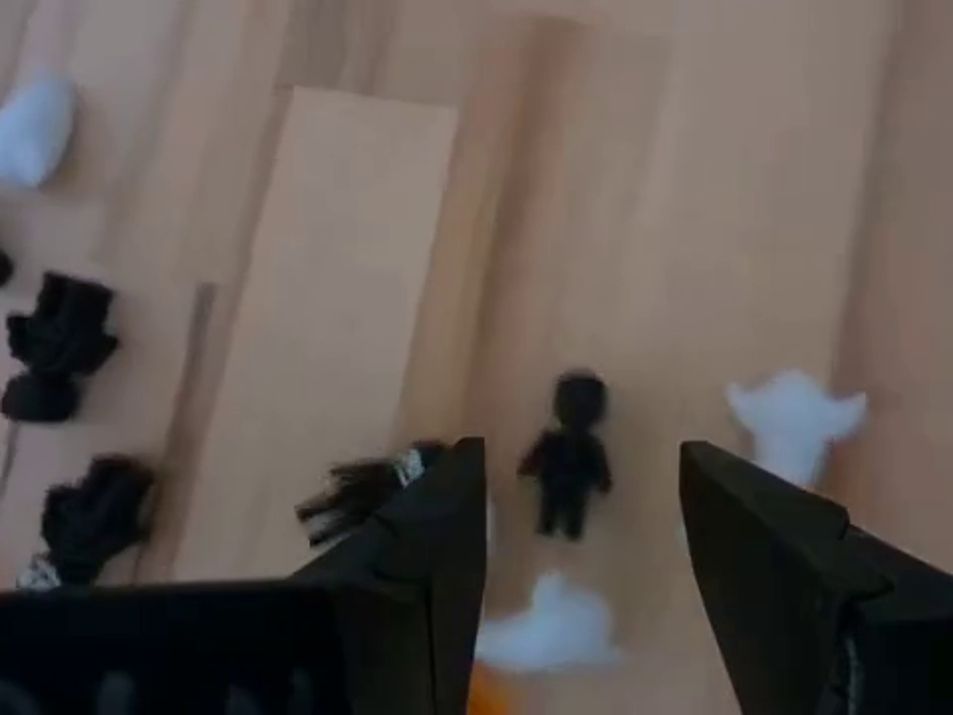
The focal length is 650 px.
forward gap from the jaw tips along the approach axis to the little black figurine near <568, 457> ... 24 millimetres
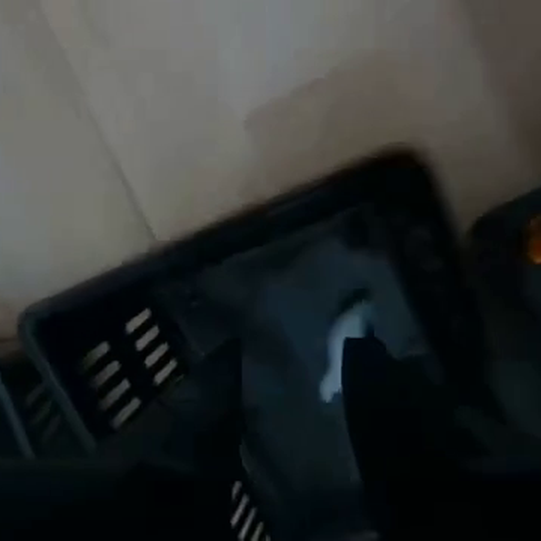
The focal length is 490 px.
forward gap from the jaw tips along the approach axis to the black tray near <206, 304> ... 60 millimetres
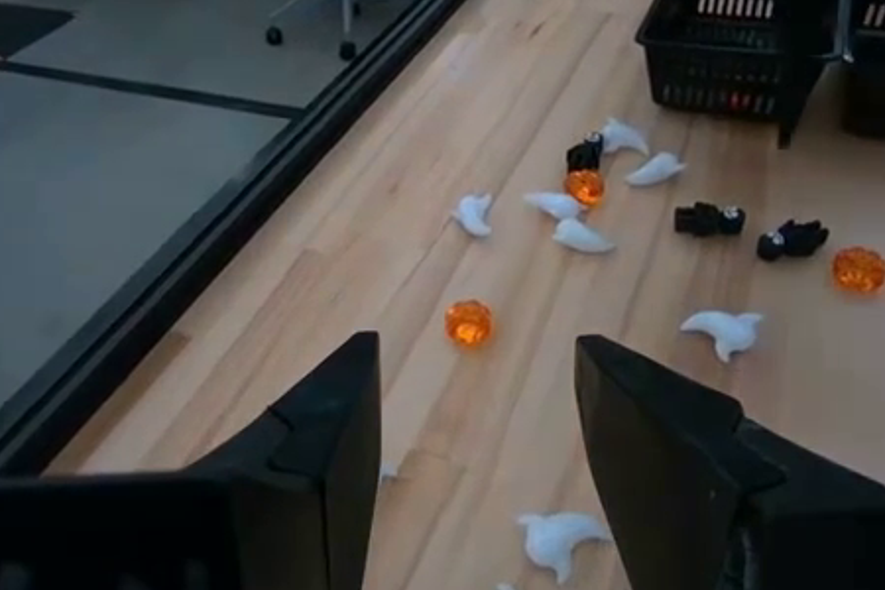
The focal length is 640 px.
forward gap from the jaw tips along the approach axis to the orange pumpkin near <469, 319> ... 182 millimetres
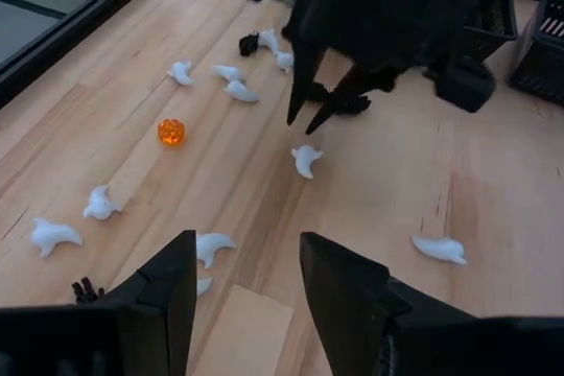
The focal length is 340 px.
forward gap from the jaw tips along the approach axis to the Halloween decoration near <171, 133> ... 186 millimetres
